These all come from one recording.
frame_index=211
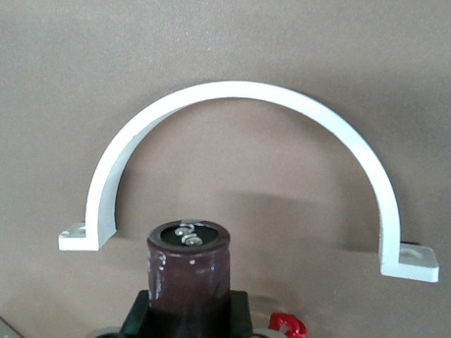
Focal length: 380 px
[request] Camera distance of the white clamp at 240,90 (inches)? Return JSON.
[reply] {"estimate_in": 7.0}
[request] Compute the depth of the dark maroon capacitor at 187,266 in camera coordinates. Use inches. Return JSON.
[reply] {"estimate_in": 4.9}
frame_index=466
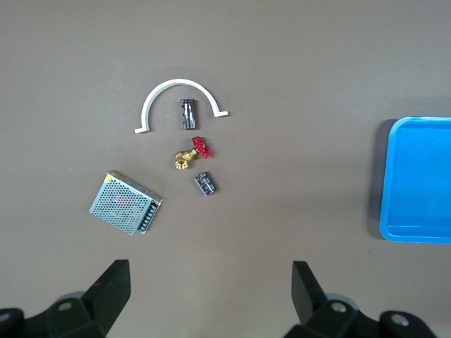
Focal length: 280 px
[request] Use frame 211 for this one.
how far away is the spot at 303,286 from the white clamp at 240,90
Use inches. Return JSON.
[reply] {"estimate_in": 4.6}
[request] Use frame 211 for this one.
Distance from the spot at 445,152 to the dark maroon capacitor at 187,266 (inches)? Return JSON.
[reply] {"estimate_in": 5.5}
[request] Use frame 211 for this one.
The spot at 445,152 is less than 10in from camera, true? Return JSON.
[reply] {"estimate": true}
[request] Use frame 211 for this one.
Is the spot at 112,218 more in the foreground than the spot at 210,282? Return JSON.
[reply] {"estimate": false}
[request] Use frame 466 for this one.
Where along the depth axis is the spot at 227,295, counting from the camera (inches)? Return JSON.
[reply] {"estimate_in": 25.7}
